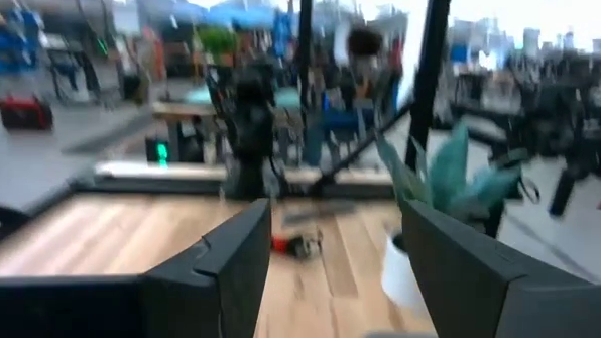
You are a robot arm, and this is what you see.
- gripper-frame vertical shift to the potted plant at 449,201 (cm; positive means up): -14
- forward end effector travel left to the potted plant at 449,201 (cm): 29
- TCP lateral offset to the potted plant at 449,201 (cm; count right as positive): 16
